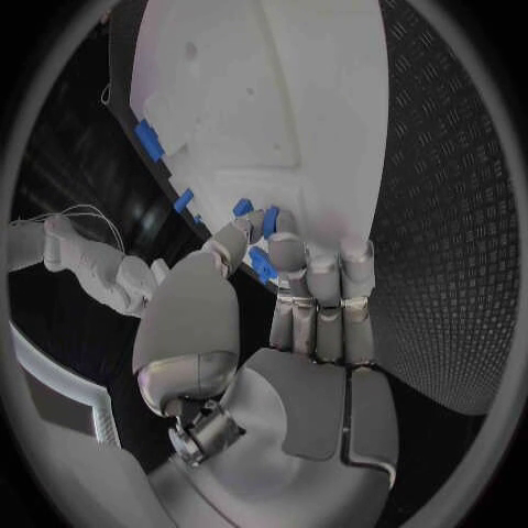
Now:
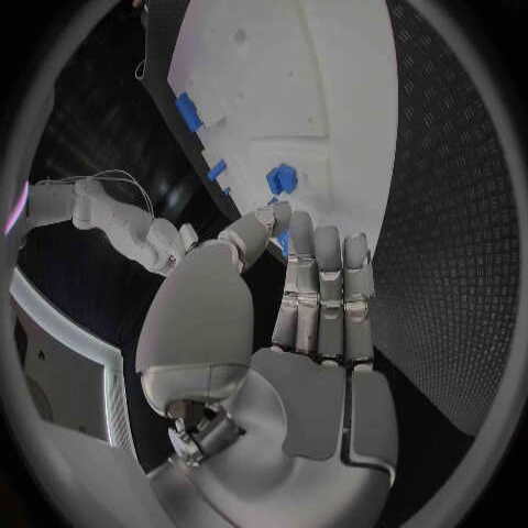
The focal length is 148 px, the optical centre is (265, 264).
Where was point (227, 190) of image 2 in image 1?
[197, 218]
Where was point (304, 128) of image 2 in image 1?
[270, 156]
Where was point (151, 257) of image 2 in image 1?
[122, 301]
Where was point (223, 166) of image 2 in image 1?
[191, 195]
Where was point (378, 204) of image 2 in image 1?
[360, 233]
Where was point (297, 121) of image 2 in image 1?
[262, 149]
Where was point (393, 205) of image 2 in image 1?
[376, 233]
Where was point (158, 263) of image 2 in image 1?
[131, 306]
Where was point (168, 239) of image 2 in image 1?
[140, 279]
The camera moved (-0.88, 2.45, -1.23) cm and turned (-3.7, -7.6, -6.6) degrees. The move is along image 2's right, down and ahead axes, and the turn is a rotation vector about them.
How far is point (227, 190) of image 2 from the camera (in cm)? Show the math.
Match in image 1: (197, 218)
Lens distortion: too large to triangulate
Estimated depth ≈ 30.5 cm
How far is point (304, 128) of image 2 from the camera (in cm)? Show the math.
Match in image 1: (270, 156)
Lens distortion: too large to triangulate
Estimated depth ≈ 9.6 cm
